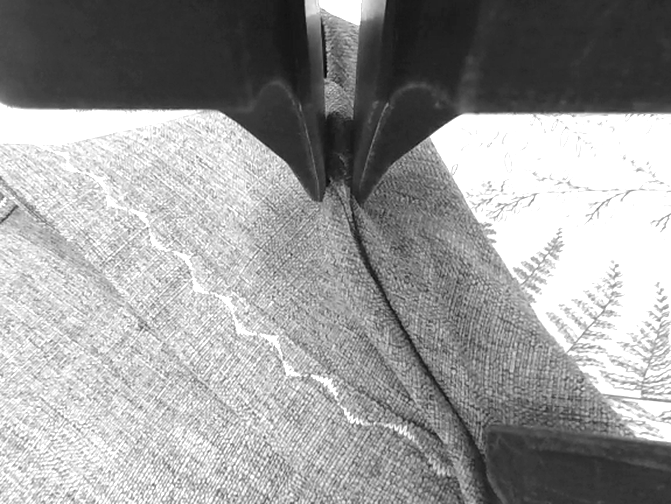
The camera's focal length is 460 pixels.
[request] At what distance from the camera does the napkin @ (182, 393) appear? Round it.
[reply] 5in
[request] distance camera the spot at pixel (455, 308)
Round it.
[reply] 5in
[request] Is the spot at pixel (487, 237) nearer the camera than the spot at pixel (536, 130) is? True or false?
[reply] True
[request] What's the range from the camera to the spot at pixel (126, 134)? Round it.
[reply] 7in
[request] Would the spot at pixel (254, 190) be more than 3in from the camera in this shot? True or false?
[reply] True
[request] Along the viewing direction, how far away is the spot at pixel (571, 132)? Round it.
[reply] 7in
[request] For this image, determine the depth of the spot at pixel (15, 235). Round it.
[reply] 7in
